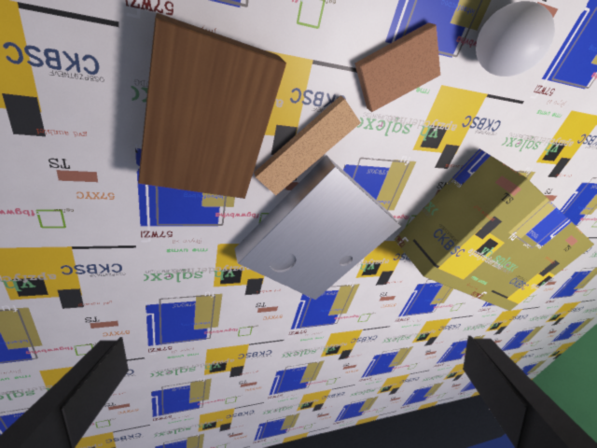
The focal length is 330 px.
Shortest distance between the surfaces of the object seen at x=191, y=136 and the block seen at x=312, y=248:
0.046 m
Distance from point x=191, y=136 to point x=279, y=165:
0.084 m
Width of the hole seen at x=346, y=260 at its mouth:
0.017 m
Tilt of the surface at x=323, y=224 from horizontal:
0 degrees
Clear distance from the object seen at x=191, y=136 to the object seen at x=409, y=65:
0.065 m
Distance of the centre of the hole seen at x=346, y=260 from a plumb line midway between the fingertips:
0.213 m
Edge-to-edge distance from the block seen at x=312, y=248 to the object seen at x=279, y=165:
0.008 m
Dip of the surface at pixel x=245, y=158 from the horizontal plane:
0 degrees
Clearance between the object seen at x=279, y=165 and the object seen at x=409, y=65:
0.012 m
